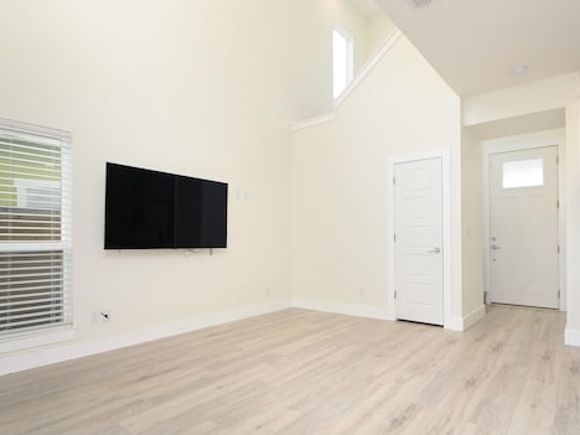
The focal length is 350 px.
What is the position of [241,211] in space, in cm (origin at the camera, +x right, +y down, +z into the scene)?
(-67, -8, 496)

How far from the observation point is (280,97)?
5.65m

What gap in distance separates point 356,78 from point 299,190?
73.3 inches

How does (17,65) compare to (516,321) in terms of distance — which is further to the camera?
(516,321)

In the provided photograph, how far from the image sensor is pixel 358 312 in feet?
15.9

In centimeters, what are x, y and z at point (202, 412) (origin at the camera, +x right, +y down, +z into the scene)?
(-54, 123, 218)

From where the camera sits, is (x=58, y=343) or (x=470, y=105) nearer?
(x=58, y=343)

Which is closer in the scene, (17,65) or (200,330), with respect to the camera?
(17,65)

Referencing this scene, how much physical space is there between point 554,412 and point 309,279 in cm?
371

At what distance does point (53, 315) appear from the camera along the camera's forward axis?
3252 mm

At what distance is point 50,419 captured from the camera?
2173 millimetres

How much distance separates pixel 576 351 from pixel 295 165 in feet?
14.1

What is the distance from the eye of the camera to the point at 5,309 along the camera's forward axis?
3.00 meters

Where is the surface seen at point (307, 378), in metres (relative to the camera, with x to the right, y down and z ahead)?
(0.15, 1.25, 2.64)

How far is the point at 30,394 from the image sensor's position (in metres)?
2.54

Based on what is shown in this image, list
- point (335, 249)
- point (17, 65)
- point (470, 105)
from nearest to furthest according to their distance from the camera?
point (17, 65)
point (470, 105)
point (335, 249)

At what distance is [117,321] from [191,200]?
5.00 feet

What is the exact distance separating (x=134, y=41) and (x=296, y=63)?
9.28 ft

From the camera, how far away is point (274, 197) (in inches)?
215

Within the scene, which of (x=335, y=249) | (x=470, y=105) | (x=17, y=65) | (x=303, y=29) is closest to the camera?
(x=17, y=65)

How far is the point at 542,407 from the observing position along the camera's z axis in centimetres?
206

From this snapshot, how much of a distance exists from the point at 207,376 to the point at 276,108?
13.5 ft

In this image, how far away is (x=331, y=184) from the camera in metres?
5.29
